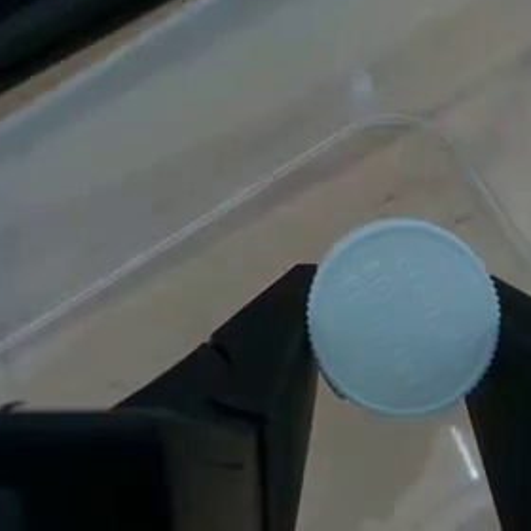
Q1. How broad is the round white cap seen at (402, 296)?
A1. 0.027 m

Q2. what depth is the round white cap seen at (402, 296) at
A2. 0.086 m

